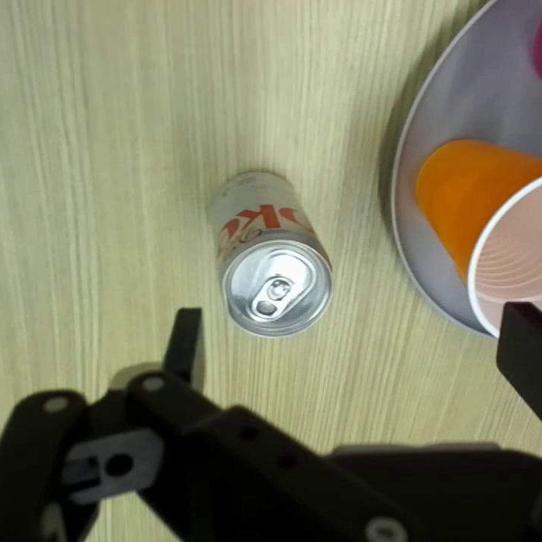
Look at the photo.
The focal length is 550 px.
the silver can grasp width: 5 cm
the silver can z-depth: 26 cm
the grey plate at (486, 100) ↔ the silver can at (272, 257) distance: 18 cm
